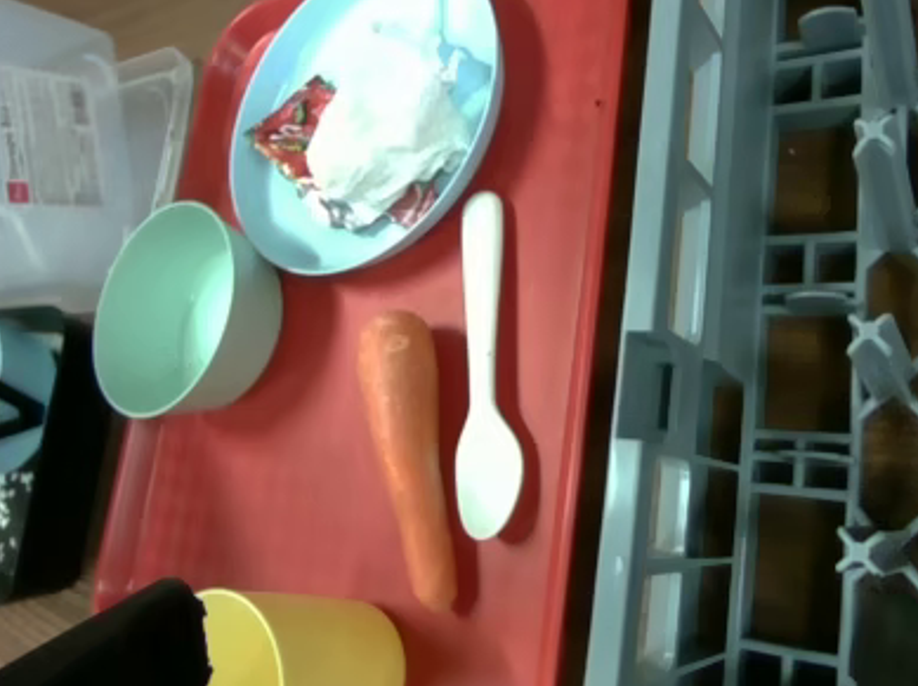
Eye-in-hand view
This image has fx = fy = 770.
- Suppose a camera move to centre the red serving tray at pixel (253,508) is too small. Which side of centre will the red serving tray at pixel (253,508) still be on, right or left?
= left
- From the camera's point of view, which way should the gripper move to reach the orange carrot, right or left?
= left
